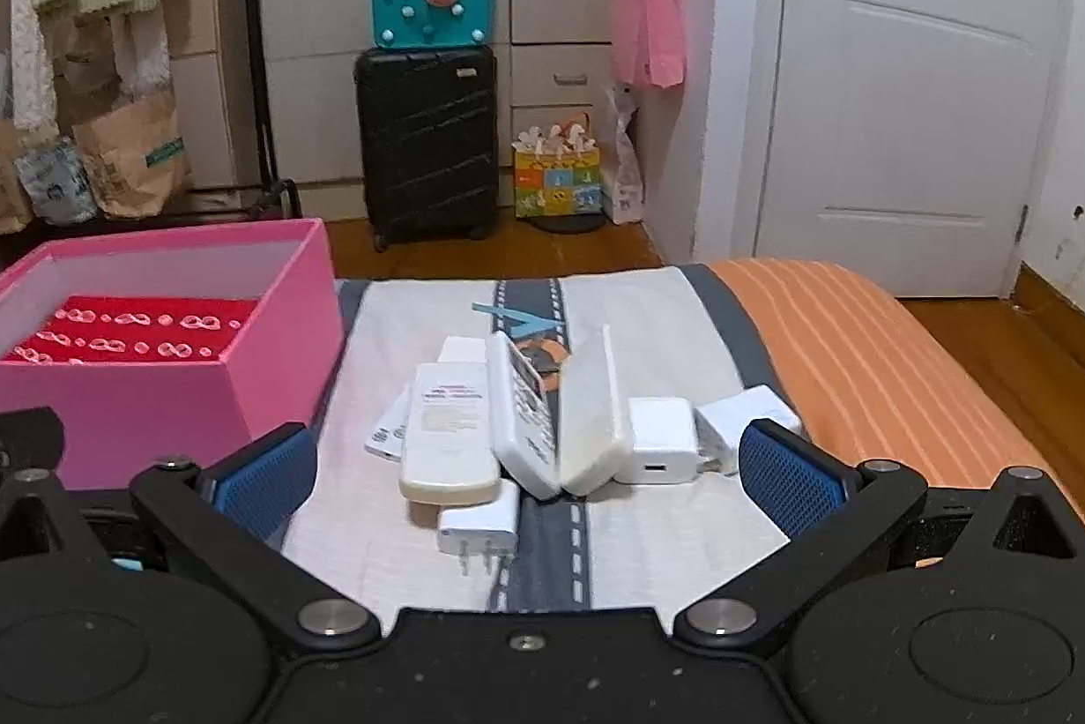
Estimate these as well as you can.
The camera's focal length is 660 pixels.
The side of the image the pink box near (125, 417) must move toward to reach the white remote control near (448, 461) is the right.
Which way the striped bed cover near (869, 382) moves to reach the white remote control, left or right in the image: left.
